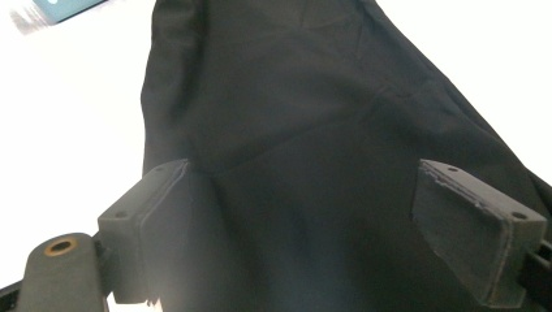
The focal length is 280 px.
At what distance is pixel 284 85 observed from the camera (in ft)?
0.665

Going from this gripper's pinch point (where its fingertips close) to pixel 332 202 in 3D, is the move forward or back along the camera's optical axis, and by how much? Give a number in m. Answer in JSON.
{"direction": "forward", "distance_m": 0.040}

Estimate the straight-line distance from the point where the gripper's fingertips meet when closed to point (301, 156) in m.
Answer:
0.058

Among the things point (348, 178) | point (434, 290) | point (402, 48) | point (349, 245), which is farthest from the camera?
point (402, 48)

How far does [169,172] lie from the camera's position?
88 mm

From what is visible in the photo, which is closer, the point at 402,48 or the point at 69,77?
the point at 402,48

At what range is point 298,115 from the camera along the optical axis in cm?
18.4

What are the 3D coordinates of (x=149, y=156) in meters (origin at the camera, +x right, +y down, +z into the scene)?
(-0.083, 0.001, 0.184)

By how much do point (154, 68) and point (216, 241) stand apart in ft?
0.540

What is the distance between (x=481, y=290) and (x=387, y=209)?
77 mm

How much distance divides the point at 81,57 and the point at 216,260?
247 mm

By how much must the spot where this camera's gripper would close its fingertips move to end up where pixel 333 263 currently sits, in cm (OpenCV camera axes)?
(1.8, 4.3, 1.8)

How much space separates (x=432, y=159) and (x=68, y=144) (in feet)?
0.794

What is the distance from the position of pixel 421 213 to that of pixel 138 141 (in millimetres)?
176

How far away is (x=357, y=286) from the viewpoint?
4.80 inches

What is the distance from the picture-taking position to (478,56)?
7.62 inches

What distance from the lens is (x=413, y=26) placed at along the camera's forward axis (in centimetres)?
21.8

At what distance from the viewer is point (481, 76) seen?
0.184m

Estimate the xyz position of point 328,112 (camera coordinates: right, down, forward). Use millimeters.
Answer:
(35, -28, 184)

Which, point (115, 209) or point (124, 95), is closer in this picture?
point (115, 209)

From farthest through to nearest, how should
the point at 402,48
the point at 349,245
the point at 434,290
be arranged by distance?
the point at 402,48 > the point at 349,245 > the point at 434,290

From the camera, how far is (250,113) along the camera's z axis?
192 millimetres

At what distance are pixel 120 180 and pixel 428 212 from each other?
0.558 ft

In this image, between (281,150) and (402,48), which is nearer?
(281,150)

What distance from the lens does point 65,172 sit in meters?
0.187

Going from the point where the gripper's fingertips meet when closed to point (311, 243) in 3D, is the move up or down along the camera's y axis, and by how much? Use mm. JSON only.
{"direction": "down", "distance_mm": 37}

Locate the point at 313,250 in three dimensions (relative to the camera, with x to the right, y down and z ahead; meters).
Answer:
(0.018, 0.046, 0.137)
